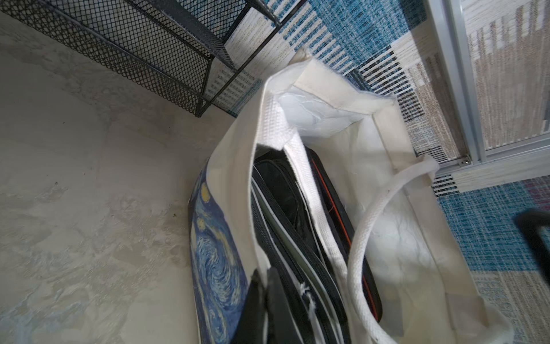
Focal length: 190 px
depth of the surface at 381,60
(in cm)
Roughly 37 cm.

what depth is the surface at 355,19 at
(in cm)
Roughly 32 cm.

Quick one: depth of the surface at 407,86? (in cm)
Roughly 42 cm.

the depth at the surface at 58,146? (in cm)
Roughly 24 cm.

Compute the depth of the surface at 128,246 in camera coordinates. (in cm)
Roughly 25 cm.

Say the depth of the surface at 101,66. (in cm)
Roughly 30 cm.

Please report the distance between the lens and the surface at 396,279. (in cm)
Roughly 27 cm.

